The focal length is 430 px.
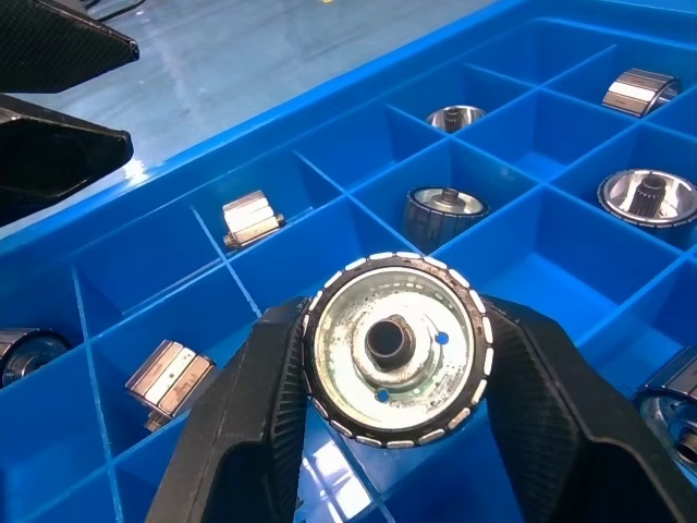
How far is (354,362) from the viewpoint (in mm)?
86

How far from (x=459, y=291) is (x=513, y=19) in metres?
0.202

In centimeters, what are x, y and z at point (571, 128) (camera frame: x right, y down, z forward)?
(10.7, -6.1, 19.6)

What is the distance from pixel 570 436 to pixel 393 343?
33mm

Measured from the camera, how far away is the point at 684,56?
0.608 feet

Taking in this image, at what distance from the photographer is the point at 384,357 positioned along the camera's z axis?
81mm

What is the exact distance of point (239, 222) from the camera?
182 millimetres

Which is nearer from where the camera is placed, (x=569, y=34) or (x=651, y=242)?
(x=651, y=242)

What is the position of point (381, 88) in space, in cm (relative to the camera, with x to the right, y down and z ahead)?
(2.0, -8.4, 20.8)

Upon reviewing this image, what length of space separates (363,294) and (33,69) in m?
0.105

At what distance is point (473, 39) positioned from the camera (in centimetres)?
21.8

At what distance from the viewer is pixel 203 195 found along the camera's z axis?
18.8 centimetres

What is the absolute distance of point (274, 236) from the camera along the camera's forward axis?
0.167 meters

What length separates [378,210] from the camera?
189 millimetres

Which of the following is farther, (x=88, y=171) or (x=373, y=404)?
(x=88, y=171)

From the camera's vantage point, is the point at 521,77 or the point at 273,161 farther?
the point at 521,77

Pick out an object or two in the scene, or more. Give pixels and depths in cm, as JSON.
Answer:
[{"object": "metal roller", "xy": [394, 349], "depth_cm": 8.2}]

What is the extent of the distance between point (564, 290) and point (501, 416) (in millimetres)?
110
